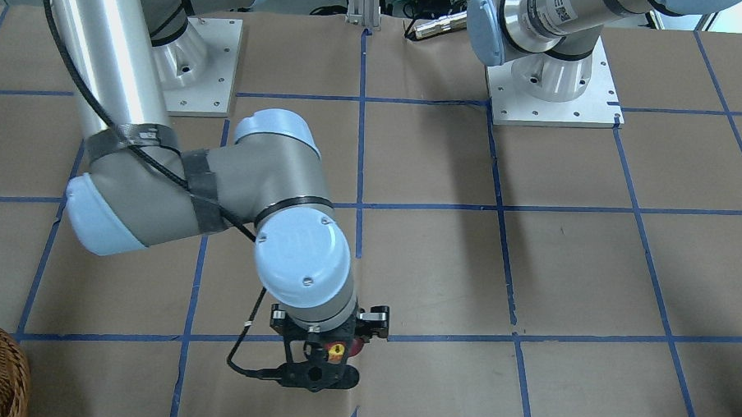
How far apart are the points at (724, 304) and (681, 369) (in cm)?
14.2
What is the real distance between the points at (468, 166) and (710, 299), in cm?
45.1
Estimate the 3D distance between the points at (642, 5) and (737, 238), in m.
0.502
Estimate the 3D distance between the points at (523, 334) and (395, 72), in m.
0.587
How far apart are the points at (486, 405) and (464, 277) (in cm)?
20.4
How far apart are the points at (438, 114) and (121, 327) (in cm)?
65.6
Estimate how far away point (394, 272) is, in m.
0.908
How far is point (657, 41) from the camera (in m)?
1.215
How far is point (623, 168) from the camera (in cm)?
103.8
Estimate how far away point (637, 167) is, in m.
1.038
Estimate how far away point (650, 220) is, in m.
0.983
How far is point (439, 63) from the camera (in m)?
1.143
